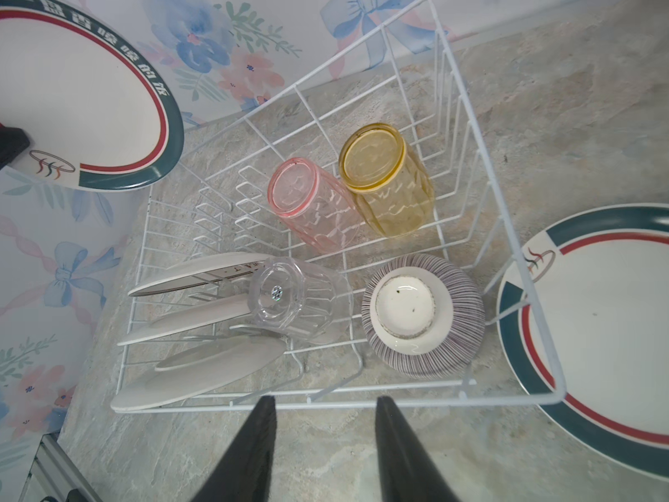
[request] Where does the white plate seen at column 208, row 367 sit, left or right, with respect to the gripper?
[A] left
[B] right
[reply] [A]
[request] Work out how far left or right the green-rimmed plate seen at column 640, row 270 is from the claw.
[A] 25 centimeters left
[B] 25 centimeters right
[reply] [B]
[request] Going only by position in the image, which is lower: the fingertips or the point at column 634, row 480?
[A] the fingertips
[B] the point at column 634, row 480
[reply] [B]
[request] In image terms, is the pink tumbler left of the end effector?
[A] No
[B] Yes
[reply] [B]
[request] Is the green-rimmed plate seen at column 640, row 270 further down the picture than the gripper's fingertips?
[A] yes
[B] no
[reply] [B]
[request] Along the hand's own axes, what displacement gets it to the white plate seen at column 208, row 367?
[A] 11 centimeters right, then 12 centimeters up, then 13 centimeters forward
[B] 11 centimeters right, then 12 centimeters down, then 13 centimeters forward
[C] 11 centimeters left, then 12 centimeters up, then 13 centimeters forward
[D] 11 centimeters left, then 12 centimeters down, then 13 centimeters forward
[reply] [D]
